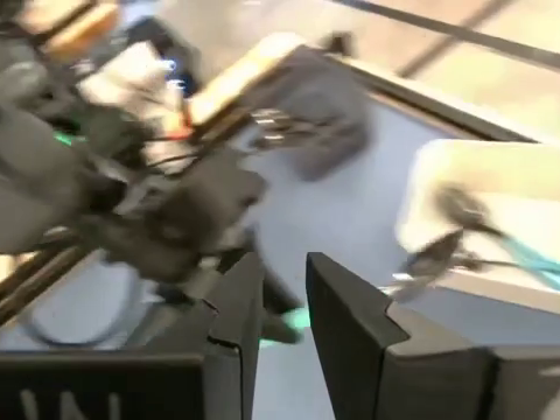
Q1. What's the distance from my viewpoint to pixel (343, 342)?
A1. The camera is 0.078 metres from pixel (343, 342).

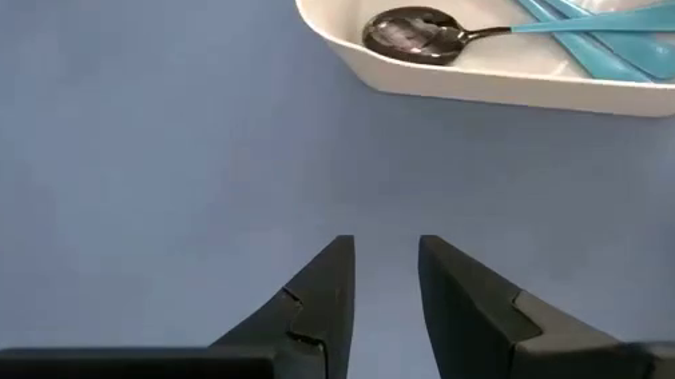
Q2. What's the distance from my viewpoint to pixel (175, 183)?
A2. The camera is 0.260 metres from pixel (175, 183).

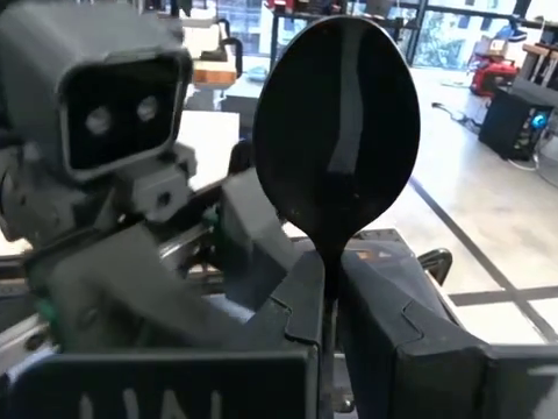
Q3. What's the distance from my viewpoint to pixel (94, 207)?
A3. The camera is 0.136 metres from pixel (94, 207).

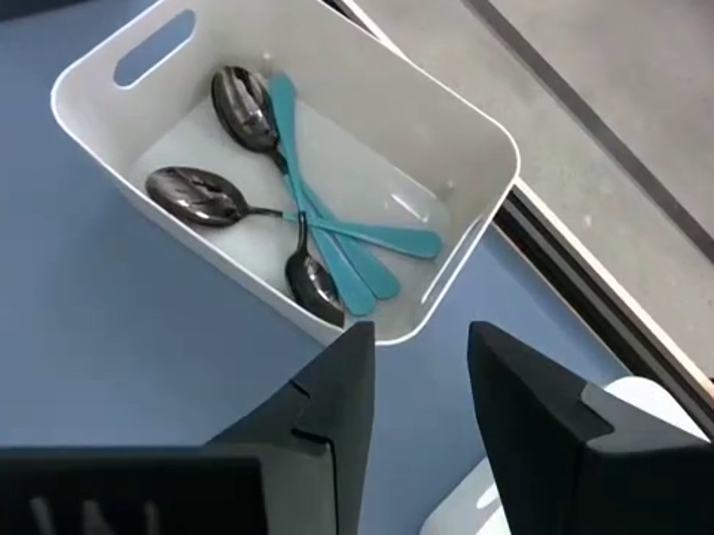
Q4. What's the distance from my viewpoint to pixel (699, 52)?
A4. The camera is 1.647 metres from pixel (699, 52).

